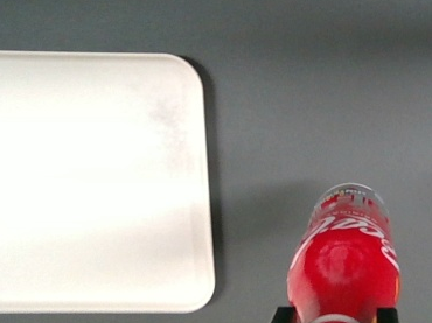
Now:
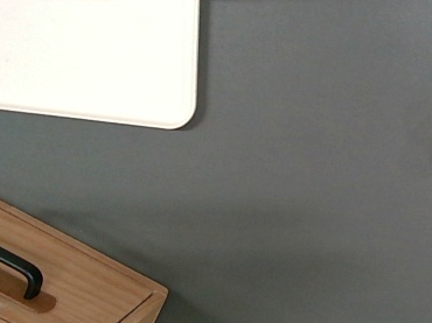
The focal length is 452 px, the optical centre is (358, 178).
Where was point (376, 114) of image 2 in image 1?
[418, 268]
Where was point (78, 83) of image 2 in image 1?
[73, 270]
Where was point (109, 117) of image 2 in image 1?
[114, 303]
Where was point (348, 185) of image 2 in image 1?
out of view
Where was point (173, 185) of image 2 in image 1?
out of view
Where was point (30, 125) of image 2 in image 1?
[20, 320]
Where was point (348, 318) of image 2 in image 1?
out of view
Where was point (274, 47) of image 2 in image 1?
[299, 210]
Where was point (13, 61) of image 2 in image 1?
out of view
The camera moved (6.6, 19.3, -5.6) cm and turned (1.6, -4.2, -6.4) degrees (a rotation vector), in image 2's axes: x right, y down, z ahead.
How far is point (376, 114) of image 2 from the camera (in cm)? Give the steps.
Match in image 1: (418, 268)
Lens distortion: small
With the camera's turn undone = (418, 268) rotated by (-1.6, 4.2, 6.4) degrees = (441, 290)
Disparity in y = 290 - 114 = 176 px
Pixels from centre = 290 - 178 = 112 px
Depth = (focal length * move down - pixels from centre * move ahead) / disparity = (452 * 19.3 - 112 * (-5.6)) / 176 = (8723.6 - (-627.2)) / 176 = 9350.8 / 176 = 53.1 cm
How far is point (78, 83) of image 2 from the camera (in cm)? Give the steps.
Match in image 1: (73, 270)
Lens distortion: small
With the camera's turn undone = (73, 270) rotated by (-1.6, 4.2, 6.4) degrees = (107, 250)
Disparity in y = 250 - 83 = 167 px
Pixels from centre = 250 - 178 = 72 px
Depth = (focal length * move down - pixels from centre * move ahead) / disparity = (452 * 19.3 - 72 * (-5.6)) / 167 = (8723.6 - (-403.2)) / 167 = 9126.8 / 167 = 54.7 cm
